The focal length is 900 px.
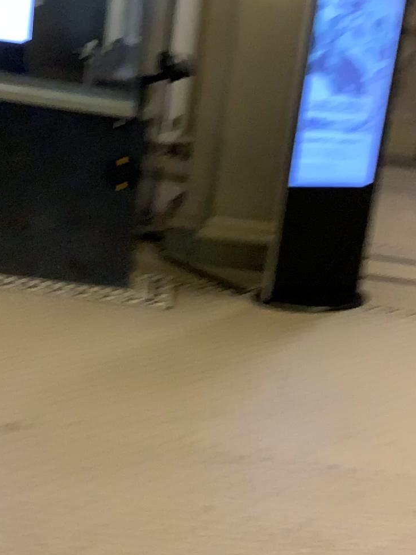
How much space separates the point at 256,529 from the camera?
2632 millimetres

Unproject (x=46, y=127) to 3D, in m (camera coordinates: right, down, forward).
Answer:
(-0.82, -0.76, 4.58)

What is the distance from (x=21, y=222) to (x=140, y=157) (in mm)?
708

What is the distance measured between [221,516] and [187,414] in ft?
2.28

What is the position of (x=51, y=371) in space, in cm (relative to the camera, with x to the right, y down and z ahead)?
(-60, 36, 354)

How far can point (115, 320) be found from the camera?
4190 mm

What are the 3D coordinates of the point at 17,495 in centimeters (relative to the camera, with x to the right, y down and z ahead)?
(-54, 62, 266)

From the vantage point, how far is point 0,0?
15.2 ft

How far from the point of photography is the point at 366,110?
4.80 m

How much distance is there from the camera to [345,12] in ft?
14.9

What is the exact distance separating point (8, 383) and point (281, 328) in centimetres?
149

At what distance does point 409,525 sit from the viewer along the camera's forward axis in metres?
2.76

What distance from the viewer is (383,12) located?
4650mm

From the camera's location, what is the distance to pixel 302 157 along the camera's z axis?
477 centimetres

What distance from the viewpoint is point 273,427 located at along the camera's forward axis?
10.9 feet
